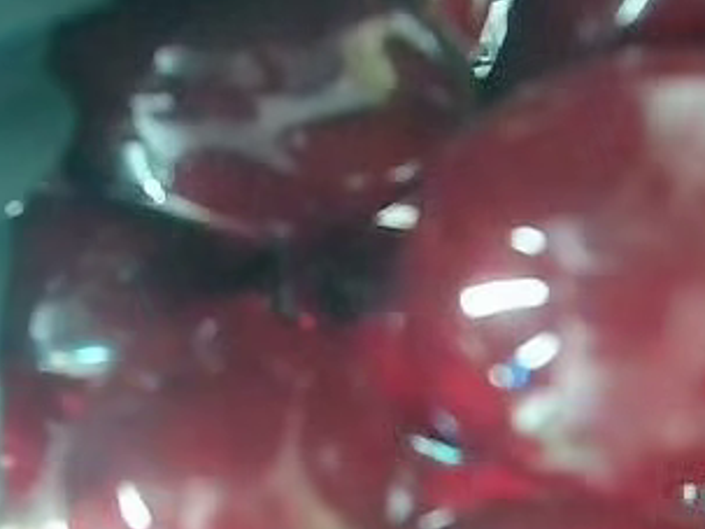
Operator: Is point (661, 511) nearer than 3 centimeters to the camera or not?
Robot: No
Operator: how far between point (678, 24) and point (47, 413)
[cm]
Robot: 8.5 centimeters
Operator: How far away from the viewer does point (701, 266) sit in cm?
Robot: 7.8 centimeters
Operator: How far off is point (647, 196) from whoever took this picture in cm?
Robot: 7.8 centimeters
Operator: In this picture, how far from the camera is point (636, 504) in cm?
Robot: 8.3 centimeters
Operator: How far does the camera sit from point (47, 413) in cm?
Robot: 9.0 centimeters
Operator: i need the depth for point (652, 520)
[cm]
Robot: 8.2 centimeters
